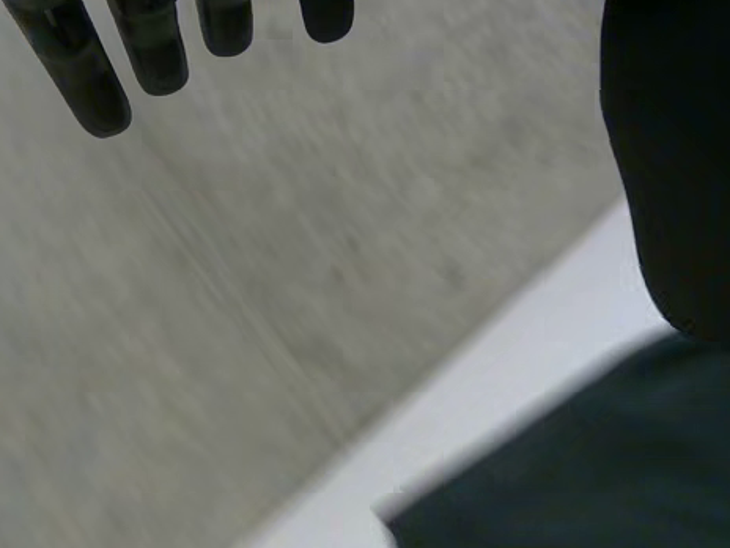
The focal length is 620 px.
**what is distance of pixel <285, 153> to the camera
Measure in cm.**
Roughly 64.8 centimeters.

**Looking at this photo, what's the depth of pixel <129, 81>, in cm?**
Roughly 59.6 centimeters.

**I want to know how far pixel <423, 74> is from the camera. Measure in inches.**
Roughly 28.6 inches.

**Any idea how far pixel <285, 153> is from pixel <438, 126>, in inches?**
Roughly 7.5 inches.

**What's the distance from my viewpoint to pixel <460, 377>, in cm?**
Roughly 62.1 centimeters.

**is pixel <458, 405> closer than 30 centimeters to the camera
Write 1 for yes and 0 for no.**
0

